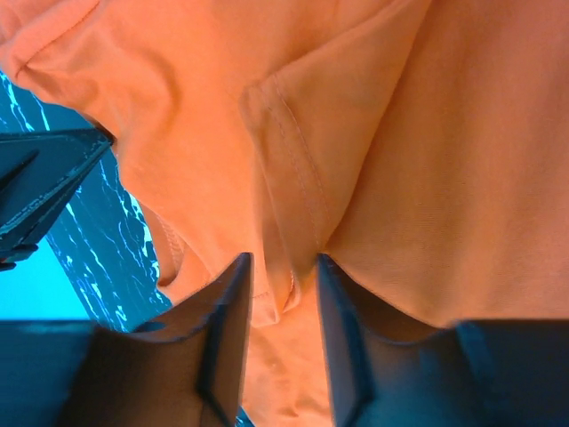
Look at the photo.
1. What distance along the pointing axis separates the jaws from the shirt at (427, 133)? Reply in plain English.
The fingertips would draw even with the shirt at (427, 133) after a forward move of 9 millimetres.
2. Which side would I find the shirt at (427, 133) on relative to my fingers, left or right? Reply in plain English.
To bring the tool in line with the shirt at (427, 133), nudge it right.
